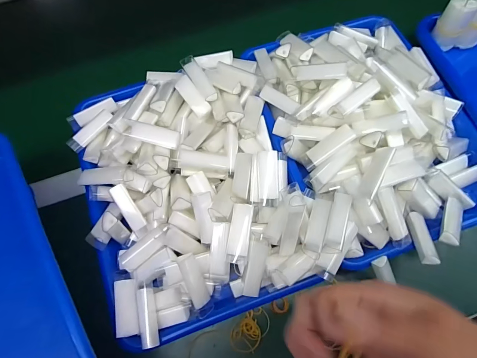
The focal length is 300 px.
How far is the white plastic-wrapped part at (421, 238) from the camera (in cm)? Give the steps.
Edge pixels: (411, 211), (432, 265)
True span ≈ 6.2 cm
Span in pixels = sqrt((432 - 411)^2 + (265 - 211)^2) = 58 px
Depth = focal length * true span / span in pixels = 300 * 6.2 / 58 = 32.1 cm
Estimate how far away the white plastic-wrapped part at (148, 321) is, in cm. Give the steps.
Edge pixels: (144, 286), (151, 348)
True span ≈ 6.3 cm
Span in pixels = sqrt((151 - 144)^2 + (348 - 286)^2) = 62 px
Depth = focal length * true span / span in pixels = 300 * 6.3 / 62 = 30.5 cm
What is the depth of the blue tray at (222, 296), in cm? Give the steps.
Edge pixels: (134, 83), (199, 330)
True span ≈ 30.0 cm
Span in pixels = sqrt((199 - 134)^2 + (330 - 83)^2) = 255 px
Depth = focal length * true span / span in pixels = 300 * 30.0 / 255 = 35.3 cm
